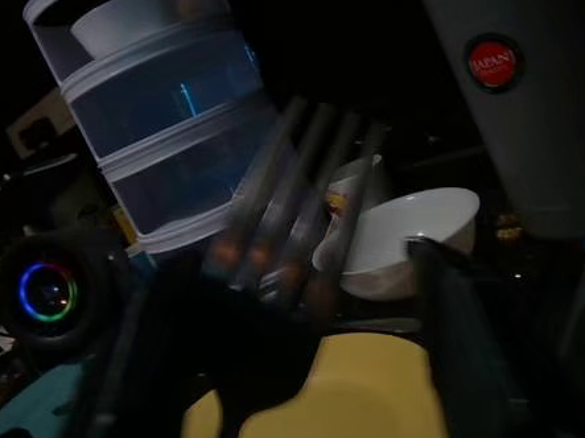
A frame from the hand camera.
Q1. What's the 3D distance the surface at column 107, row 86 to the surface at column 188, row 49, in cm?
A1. 10.0 cm

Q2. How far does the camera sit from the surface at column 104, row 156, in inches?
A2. 23.6 in

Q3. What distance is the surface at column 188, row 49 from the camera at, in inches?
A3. 23.0 in

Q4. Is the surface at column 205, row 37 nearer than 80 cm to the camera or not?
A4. Yes

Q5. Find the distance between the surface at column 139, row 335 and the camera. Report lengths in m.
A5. 0.076 m

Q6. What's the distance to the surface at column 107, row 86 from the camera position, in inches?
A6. 22.3 in

